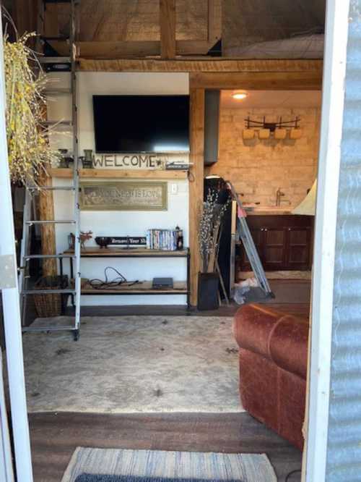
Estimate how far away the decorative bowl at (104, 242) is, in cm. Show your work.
Edge pixels: (95, 241), (111, 241)
Real size ≈ 19.5 cm
Size in the image = 111 − 95 = 16 px
Focal length ≈ 360 px
Depth = focal length × real size / size in the image = 360 × 19.5 / 16 = 438.8 cm
